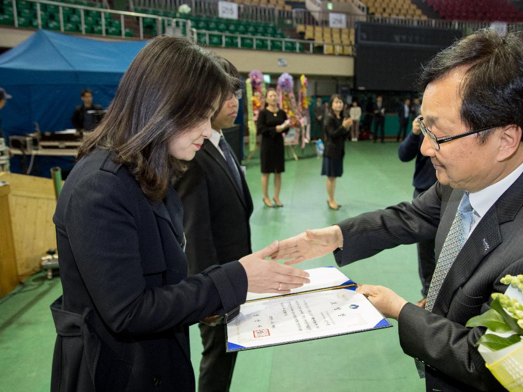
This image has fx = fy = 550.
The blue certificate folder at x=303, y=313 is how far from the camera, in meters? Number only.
1.060
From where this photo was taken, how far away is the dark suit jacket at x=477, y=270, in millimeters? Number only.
936
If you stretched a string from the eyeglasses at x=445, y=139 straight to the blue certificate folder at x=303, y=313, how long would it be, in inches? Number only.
16.5
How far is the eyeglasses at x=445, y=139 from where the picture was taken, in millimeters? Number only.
962
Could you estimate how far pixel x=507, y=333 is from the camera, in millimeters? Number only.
723
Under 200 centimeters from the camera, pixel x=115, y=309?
Yes
